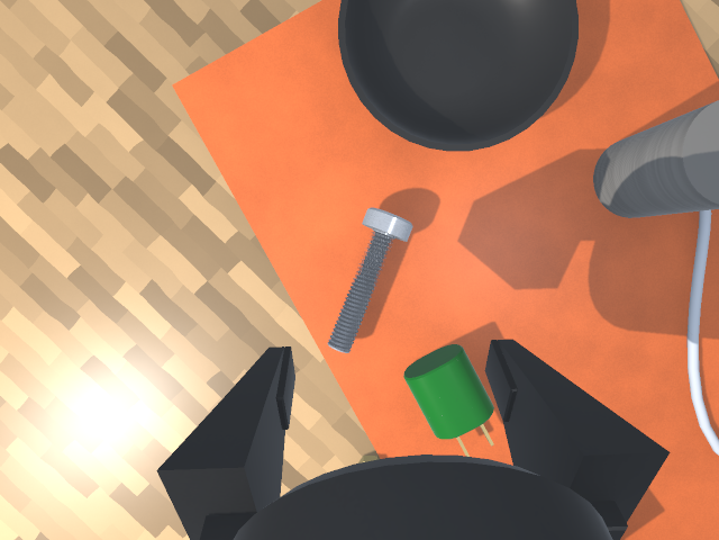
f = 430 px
Prompt: depth of the bolt seen at (369, 271)
Measure in centimetres. Number only.
Response: 20.1

Prompt: I need to know if the bowl seen at (457, 65) is closer than 50 centimeters to the camera. (Y/N)
Response: Y

Prompt: So how far away from us is the plug seen at (449, 393) in this picture (centimetres)? Number only.
Response: 19.2

Prompt: What's the depth to pixel (357, 280) (centimetres)? Number only.
Response: 20.2

Prompt: What is the true 3D distance from pixel (119, 275) to the plug seen at (449, 393) (centimetres)? Number only.
Response: 17.1

